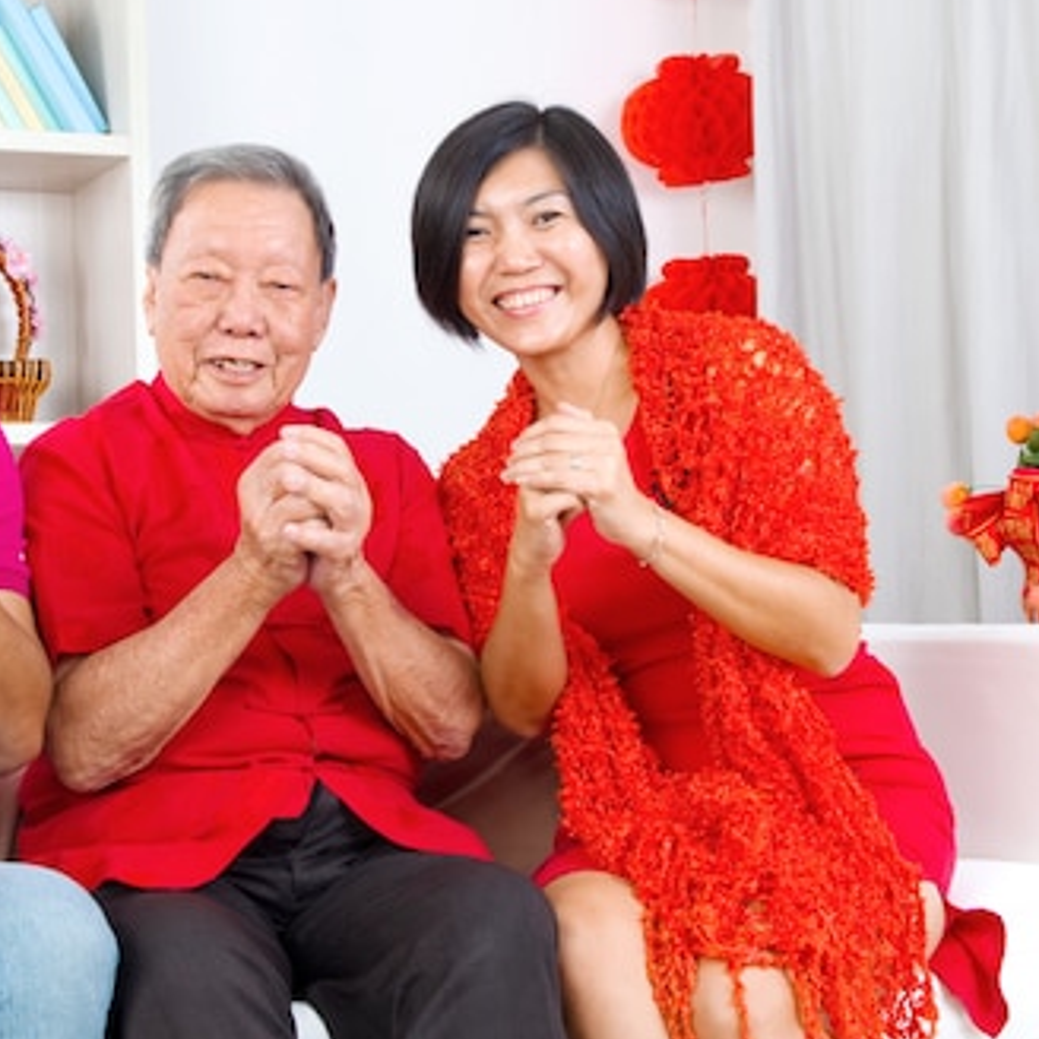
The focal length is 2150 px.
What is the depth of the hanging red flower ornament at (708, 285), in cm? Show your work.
Opposite edges: (647, 291), (758, 302)
Real size: about 22.1 cm
Size in pixels = sqrt((758 - 647)^2 + (302 - 291)^2) = 112 px
Distance from the camera = focal length * real size / size in pixels = 2150 * 22.1 / 112 = 424.2 cm
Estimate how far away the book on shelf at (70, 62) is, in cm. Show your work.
Opposite edges: (35, 4), (103, 133)
Real size: about 24.5 cm
Size in pixels = sqrt((103 - 35)^2 + (133 - 4)^2) = 146 px
Distance from the camera = focal length * real size / size in pixels = 2150 * 24.5 / 146 = 360.8 cm
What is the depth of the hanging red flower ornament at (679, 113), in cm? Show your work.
Opposite edges: (688, 53), (688, 188)
Real size: about 26.8 cm
Size in pixels = 188 - 53 = 135 px
Distance from the camera = focal length * real size / size in pixels = 2150 * 26.8 / 135 = 426.8 cm
